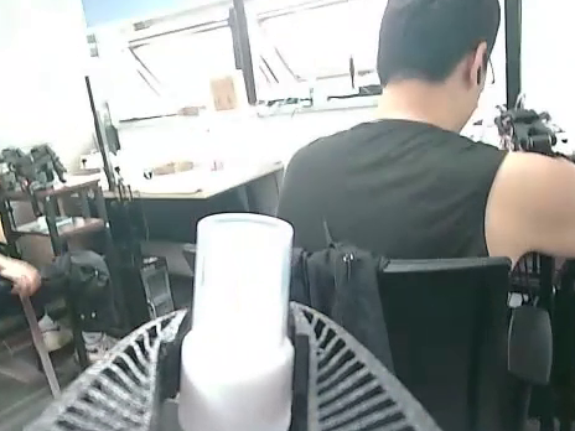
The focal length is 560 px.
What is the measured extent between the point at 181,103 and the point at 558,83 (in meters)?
1.728

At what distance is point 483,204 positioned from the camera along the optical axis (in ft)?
2.280

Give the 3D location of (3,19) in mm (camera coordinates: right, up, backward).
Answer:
(-1409, 974, -2750)

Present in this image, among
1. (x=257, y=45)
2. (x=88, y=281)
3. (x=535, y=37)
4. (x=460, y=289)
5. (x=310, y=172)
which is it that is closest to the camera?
(x=460, y=289)

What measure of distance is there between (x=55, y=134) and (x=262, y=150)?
1.195 m

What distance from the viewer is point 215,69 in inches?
104.91

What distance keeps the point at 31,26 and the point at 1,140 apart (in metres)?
0.610

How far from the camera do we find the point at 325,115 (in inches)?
92.41

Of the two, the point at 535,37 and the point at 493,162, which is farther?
the point at 535,37

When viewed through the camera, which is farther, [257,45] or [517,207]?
[257,45]

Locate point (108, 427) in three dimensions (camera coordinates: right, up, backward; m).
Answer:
(-0.029, -0.035, -0.090)

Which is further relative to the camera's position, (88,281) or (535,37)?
(88,281)

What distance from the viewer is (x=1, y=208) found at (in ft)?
7.162

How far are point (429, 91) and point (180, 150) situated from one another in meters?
2.163

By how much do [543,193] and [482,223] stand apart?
7.4 centimetres

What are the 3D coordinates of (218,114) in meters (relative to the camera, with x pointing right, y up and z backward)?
(-0.328, 0.482, -2.673)

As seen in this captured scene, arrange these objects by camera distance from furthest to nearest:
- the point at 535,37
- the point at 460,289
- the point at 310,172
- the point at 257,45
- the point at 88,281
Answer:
the point at 257,45, the point at 88,281, the point at 535,37, the point at 310,172, the point at 460,289

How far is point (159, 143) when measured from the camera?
2.930m

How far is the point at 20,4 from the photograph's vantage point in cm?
280.3

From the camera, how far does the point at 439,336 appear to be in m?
0.691

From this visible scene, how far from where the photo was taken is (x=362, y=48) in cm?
224.7

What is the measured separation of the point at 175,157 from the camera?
268.4 centimetres

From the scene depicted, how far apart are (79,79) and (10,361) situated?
1.526m
